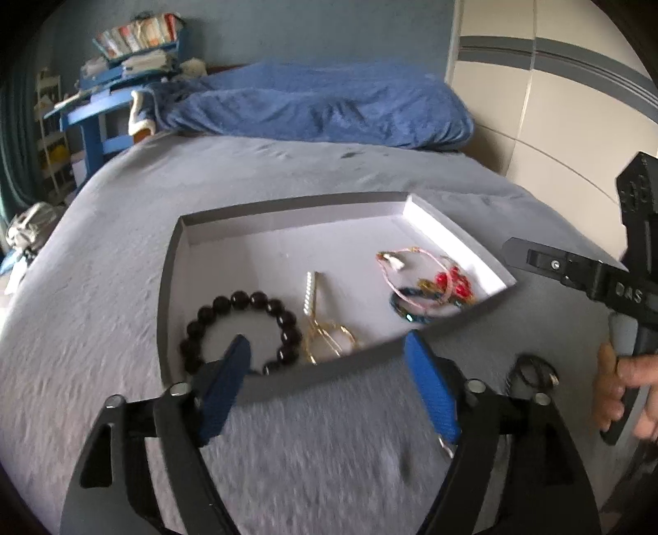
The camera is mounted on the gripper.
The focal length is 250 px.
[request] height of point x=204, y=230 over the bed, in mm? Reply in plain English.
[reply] Point x=204, y=230 is 16 mm above the bed.
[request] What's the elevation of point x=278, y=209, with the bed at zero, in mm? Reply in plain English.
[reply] Point x=278, y=209 is 26 mm above the bed.
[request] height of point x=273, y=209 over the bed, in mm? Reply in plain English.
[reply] Point x=273, y=209 is 27 mm above the bed.
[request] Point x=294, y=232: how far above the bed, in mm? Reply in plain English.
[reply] Point x=294, y=232 is 0 mm above the bed.
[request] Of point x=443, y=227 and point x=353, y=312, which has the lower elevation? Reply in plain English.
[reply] Of point x=443, y=227 and point x=353, y=312, point x=353, y=312 is lower.
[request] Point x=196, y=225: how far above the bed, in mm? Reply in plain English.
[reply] Point x=196, y=225 is 23 mm above the bed.
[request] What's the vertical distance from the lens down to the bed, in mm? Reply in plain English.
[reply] The lens's height over the bed is 149 mm.
